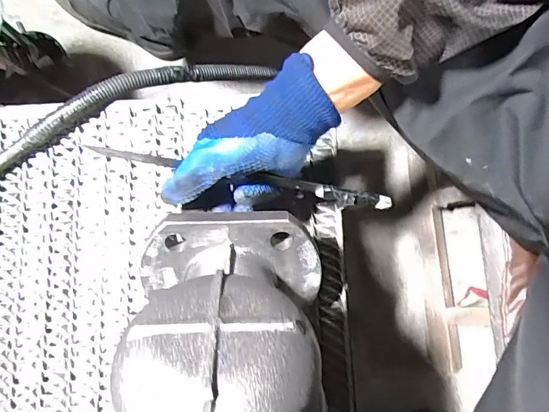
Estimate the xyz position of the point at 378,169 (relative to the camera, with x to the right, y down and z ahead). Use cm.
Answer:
(16.7, -5.9, 68.8)

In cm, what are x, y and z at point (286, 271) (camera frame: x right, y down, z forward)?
(1.1, 5.8, 38.5)

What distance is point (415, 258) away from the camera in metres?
0.648

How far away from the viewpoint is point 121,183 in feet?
1.553

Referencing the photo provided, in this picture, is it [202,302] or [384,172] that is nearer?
[202,302]

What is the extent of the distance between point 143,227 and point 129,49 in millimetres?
396

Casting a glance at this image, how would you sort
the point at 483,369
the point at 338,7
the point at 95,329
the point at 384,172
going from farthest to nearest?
1. the point at 384,172
2. the point at 483,369
3. the point at 95,329
4. the point at 338,7

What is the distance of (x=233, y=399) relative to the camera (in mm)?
209

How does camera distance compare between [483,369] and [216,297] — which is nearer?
[216,297]

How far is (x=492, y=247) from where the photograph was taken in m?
0.431

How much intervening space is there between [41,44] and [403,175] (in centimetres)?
57.8

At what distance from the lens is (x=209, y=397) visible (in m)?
0.204

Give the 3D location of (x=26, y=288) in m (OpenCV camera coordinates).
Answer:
(-0.264, 0.088, 0.458)

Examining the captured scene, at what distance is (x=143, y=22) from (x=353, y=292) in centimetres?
47.2

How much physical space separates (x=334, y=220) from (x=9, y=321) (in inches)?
14.09

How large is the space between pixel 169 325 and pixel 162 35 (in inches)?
16.34

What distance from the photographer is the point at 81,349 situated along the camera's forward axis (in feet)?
1.465

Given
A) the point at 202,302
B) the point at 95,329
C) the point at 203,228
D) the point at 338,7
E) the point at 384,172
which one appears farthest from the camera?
the point at 384,172

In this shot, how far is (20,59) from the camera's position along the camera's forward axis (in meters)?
0.600

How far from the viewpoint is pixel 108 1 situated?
64.4cm

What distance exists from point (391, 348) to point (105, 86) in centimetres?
52.0

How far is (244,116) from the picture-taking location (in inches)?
12.85
